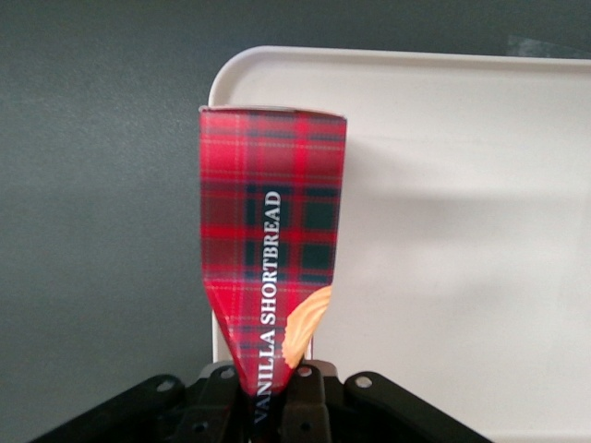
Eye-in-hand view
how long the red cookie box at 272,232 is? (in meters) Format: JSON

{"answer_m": 0.097}

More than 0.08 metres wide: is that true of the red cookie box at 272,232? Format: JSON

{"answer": false}

